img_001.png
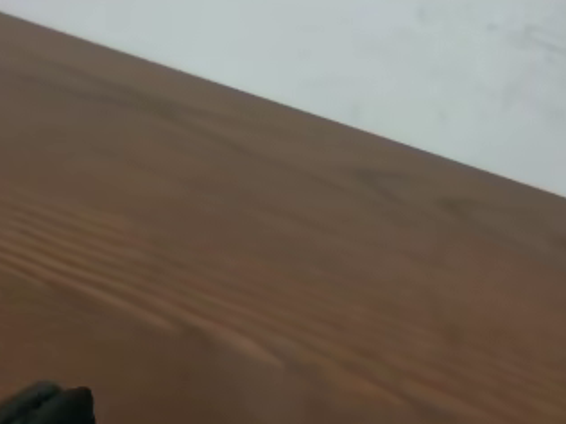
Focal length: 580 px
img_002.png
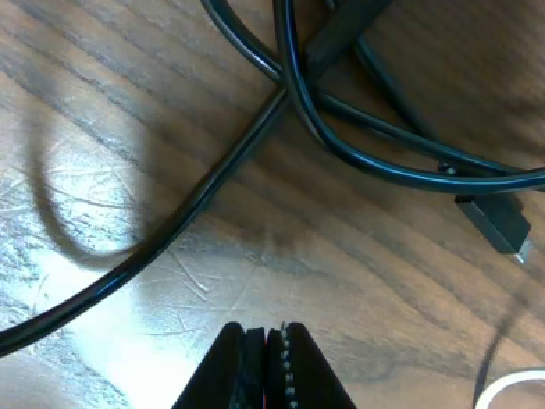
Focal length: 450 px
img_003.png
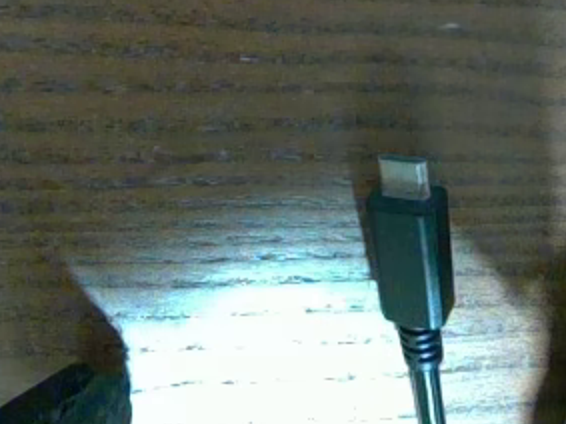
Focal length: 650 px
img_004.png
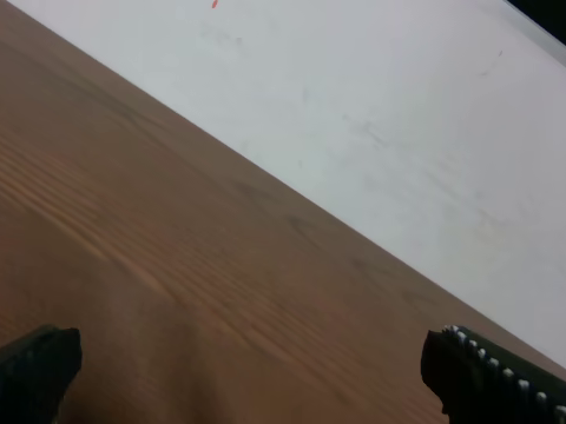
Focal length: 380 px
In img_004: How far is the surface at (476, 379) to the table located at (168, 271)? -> About 28.6 centimetres apart.
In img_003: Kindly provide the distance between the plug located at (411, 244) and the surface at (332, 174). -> About 1.5 centimetres.
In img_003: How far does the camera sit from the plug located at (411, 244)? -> Somewhere near 8.7 centimetres.
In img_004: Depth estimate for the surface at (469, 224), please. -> About 64.0 centimetres from the camera.
